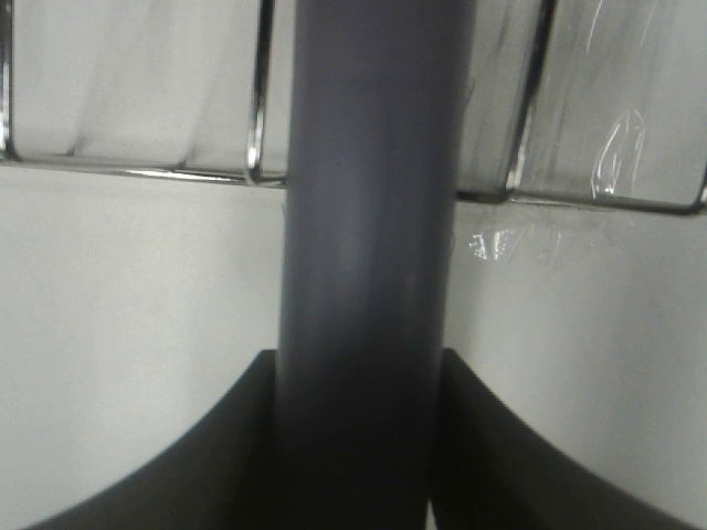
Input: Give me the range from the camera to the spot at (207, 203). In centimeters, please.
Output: approx. 19.0 cm
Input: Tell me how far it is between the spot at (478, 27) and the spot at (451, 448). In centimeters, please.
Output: approx. 13.8 cm
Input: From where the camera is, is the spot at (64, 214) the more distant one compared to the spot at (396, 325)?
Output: yes
